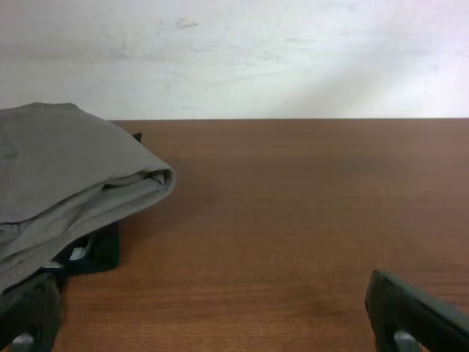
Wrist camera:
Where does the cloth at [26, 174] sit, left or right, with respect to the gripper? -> left
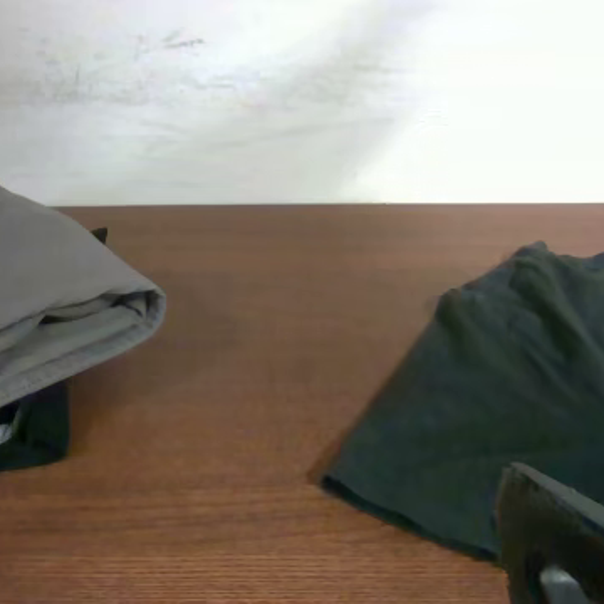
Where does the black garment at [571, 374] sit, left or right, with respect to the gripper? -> right
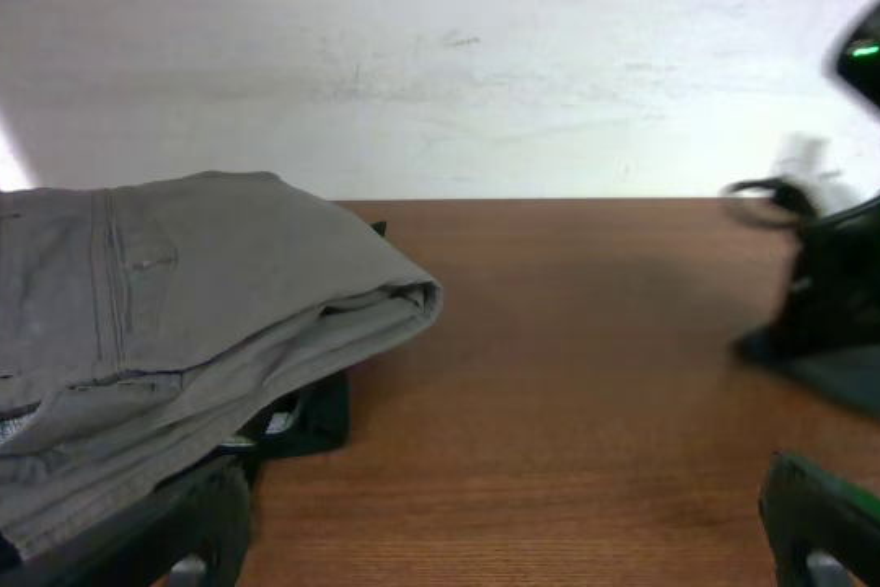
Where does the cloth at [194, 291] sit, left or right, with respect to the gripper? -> left
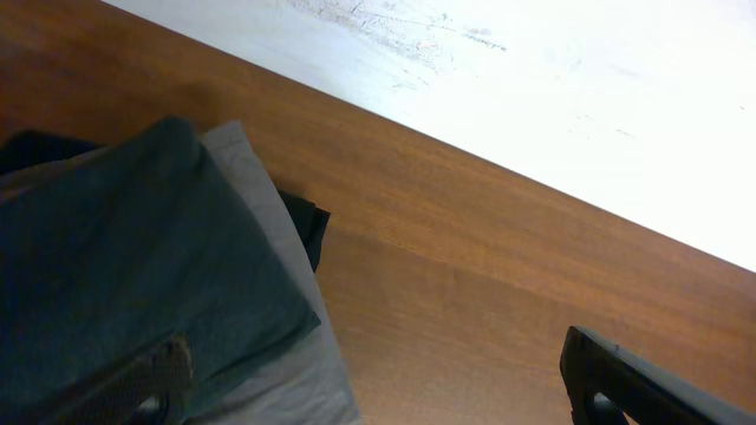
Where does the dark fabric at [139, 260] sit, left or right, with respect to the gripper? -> left
